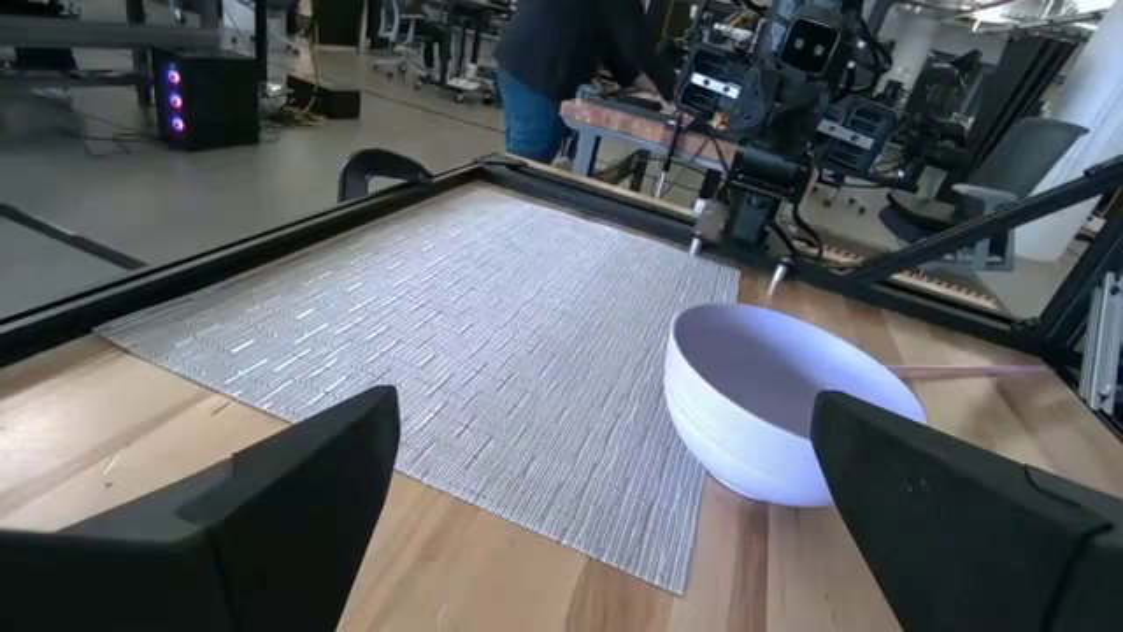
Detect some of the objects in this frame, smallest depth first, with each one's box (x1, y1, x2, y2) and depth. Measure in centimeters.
1. white bowl: [663, 304, 926, 507], 37.8 cm
2. gray woven placemat: [100, 186, 739, 593], 43.6 cm
3. black chair: [337, 149, 433, 204], 64.1 cm
4. black computer tower: [153, 49, 260, 151], 302.3 cm

